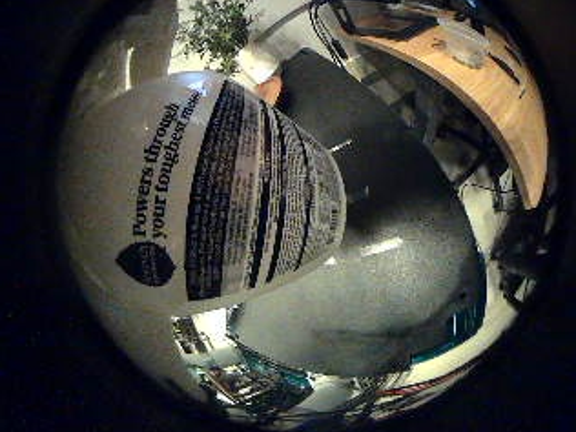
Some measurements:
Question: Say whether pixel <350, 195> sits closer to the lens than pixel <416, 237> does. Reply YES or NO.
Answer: NO

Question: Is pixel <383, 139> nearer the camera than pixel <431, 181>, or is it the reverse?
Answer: pixel <431, 181>

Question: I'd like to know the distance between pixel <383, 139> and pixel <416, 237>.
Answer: approximately 4.8 inches

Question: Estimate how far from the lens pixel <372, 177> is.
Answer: approximately 5.3 inches

